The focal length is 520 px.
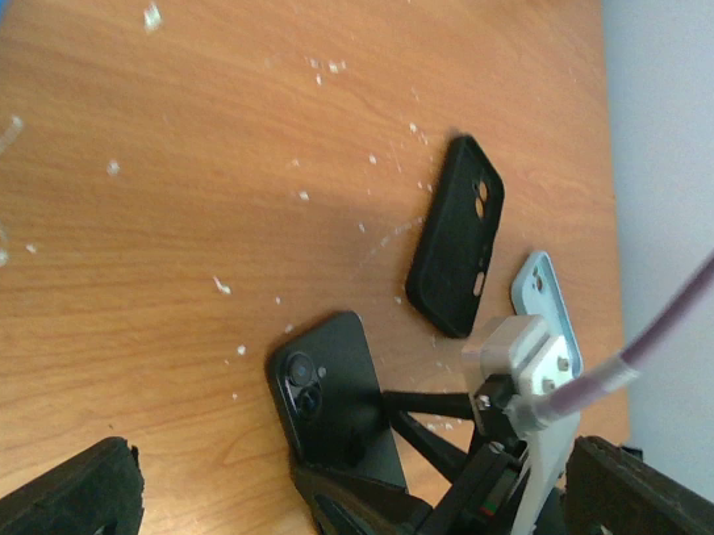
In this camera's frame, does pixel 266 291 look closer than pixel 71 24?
No

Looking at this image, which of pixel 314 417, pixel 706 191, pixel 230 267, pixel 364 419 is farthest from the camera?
pixel 706 191

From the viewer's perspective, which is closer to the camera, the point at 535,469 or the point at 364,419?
the point at 535,469

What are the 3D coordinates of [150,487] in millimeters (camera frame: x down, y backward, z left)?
(89, -203, 84)

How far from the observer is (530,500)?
205mm

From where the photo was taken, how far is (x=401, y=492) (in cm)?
21.5

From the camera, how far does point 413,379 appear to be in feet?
1.127

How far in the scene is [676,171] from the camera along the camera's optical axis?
72.1 cm

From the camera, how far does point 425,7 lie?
0.390 metres

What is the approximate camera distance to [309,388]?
0.858 feet

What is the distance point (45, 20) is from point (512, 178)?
1.283ft

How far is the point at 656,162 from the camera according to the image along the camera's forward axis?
737mm

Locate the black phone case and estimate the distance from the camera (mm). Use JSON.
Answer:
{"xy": [458, 235], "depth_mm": 390}

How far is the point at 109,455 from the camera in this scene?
0.081 meters

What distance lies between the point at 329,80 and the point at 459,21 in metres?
0.185

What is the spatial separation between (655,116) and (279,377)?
0.728 metres

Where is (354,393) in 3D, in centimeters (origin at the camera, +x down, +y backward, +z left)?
(7.1, -28.7, 0.2)

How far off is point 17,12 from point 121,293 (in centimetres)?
10.7
